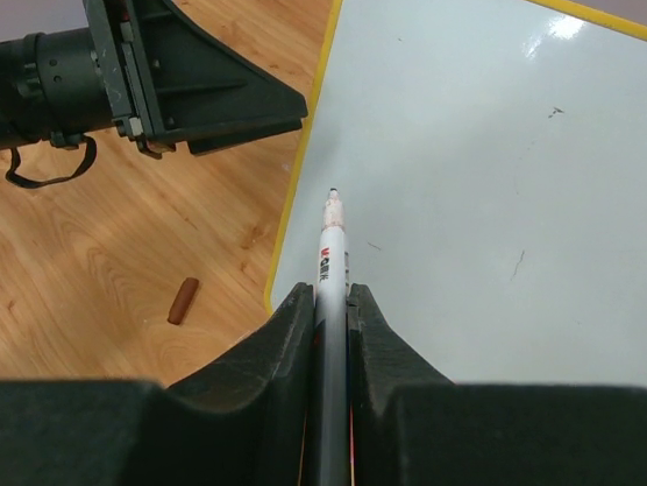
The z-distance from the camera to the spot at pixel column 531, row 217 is 27.8 cm.
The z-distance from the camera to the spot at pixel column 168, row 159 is 51.6 cm.
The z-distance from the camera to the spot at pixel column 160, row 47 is 25.8 cm.
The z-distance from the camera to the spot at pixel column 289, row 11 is 59.5 cm.
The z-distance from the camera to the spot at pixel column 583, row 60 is 23.5 cm.
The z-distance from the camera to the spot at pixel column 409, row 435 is 3.2 cm.
